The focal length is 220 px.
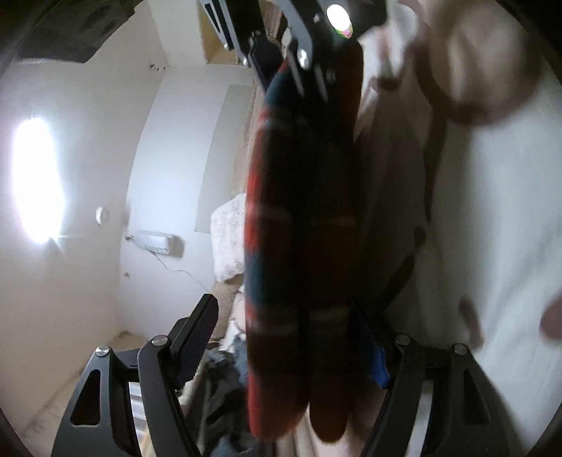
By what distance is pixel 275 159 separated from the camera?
0.276 feet

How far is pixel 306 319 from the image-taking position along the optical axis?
95 mm

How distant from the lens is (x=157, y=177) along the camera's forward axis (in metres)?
1.268

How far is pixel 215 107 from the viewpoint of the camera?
1.334 m

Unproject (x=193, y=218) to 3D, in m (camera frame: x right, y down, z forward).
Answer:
(-0.547, -0.131, 1.330)

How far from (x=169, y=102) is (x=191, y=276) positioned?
1.322 metres

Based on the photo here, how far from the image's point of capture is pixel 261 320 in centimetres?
8.4

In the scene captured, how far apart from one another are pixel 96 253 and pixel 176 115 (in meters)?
1.129

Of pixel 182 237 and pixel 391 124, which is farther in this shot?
pixel 182 237

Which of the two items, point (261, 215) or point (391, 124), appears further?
point (391, 124)

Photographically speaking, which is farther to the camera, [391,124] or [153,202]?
[153,202]

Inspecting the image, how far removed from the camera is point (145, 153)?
1.238 m

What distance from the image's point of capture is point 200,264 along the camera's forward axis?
4.419 ft

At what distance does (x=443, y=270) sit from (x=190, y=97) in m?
1.800

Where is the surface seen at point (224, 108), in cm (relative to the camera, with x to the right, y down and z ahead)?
(-38.8, -95.3, 133.6)

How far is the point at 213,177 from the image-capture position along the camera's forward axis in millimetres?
1337

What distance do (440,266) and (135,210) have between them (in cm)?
157.9

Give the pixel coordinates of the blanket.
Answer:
(301, 246)
